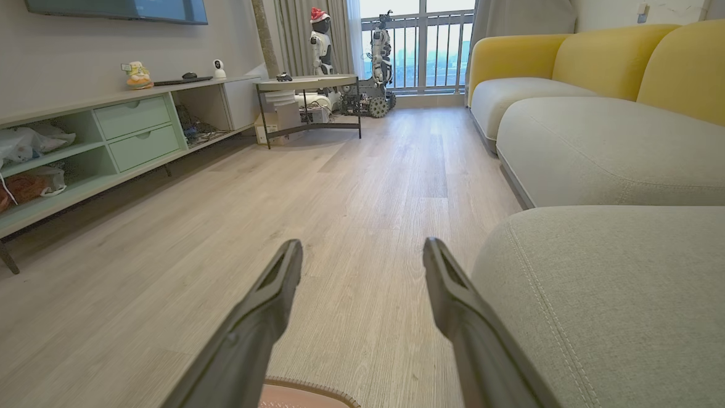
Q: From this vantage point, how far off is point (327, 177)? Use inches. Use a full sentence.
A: In this image, the depth of point (327, 177) is roughly 67.1 inches.
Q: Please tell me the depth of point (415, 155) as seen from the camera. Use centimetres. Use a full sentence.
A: Seen from the camera, point (415, 155) lies at a depth of 199.0 centimetres.
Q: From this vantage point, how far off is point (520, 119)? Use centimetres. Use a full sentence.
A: Point (520, 119) sits 131.9 centimetres from the camera.
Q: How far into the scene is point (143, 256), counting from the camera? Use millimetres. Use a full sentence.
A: The distance from the camera to point (143, 256) is 1121 millimetres.
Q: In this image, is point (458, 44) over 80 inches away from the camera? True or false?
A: True.
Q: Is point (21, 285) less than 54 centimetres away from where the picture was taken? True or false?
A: False.
